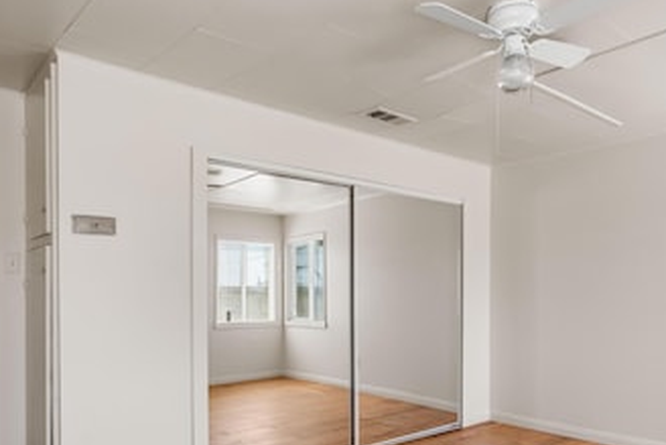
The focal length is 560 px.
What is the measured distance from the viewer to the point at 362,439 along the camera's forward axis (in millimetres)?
4604

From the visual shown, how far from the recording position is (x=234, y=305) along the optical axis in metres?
7.91

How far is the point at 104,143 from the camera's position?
132 inches

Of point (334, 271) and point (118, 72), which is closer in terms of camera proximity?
point (118, 72)

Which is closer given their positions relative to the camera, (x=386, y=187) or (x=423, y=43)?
(x=423, y=43)

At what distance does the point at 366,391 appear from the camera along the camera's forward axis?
654 centimetres

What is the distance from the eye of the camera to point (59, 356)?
3058 mm

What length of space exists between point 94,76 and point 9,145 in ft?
2.87

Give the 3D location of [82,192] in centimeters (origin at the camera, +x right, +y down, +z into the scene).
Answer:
(-138, -14, 324)

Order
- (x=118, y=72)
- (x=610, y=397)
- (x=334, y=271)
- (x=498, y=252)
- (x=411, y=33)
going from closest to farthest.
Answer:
1. (x=411, y=33)
2. (x=118, y=72)
3. (x=610, y=397)
4. (x=498, y=252)
5. (x=334, y=271)

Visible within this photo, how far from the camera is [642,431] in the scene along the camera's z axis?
418cm

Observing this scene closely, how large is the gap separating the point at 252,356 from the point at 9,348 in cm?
456

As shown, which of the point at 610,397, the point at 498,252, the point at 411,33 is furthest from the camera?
the point at 498,252

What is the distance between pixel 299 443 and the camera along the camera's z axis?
14.8ft

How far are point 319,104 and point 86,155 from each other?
4.94 feet

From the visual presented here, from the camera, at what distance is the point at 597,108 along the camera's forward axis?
151 inches

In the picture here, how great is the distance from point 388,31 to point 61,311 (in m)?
2.27

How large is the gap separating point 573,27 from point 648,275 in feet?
8.23

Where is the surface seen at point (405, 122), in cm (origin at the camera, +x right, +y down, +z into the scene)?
(56, -72, 430)

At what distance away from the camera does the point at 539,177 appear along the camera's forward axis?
5174 millimetres

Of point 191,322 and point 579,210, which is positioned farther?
point 579,210

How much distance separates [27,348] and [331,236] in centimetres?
436

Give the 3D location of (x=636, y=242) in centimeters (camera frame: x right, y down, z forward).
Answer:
(252, 18, 444)
